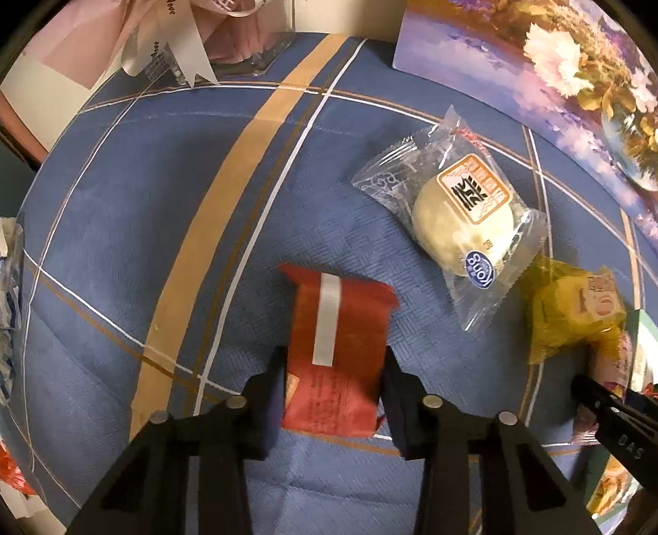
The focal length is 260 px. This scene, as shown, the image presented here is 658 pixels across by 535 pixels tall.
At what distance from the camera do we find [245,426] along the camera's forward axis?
67 mm

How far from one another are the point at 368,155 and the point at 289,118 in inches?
2.72

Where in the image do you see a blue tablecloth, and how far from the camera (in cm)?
(132, 258), 13.9 cm

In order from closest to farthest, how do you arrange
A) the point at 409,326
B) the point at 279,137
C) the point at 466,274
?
the point at 466,274
the point at 409,326
the point at 279,137

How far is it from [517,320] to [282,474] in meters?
0.17

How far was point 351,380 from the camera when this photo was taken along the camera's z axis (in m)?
0.10

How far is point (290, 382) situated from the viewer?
98 mm

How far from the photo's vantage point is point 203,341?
0.410 ft

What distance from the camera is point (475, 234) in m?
0.10

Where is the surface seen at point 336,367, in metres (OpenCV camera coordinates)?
(0.003, 0.041, 0.101)

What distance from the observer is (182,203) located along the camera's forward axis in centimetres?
15.0

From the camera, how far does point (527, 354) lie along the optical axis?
0.407 feet

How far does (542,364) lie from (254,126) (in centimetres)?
26.6

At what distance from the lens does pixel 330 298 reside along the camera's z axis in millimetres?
108

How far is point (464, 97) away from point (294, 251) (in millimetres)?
231

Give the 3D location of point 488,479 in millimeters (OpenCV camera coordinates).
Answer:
(47, 61, 46)

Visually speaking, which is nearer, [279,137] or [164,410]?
[164,410]
